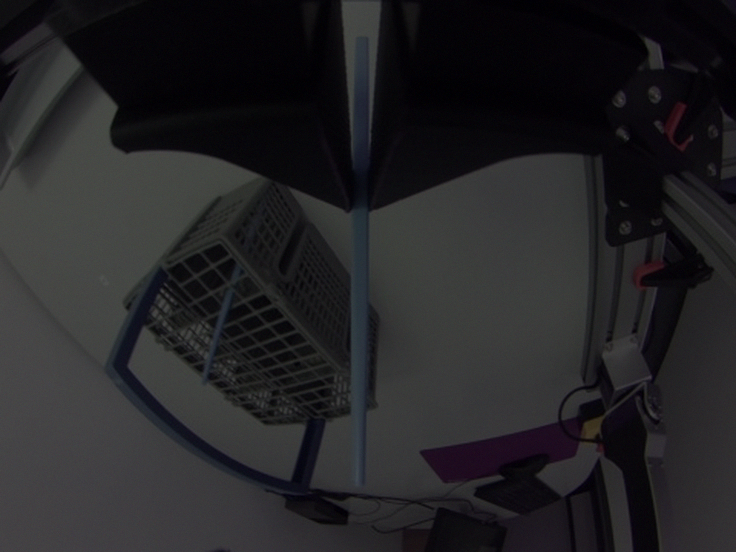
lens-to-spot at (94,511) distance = 41 cm
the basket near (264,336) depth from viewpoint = 27 cm
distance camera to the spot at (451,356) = 45 cm
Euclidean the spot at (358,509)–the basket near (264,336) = 108 cm
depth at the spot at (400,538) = 177 cm
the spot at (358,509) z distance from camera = 103 cm
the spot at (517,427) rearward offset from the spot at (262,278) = 35 cm
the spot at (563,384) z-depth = 48 cm
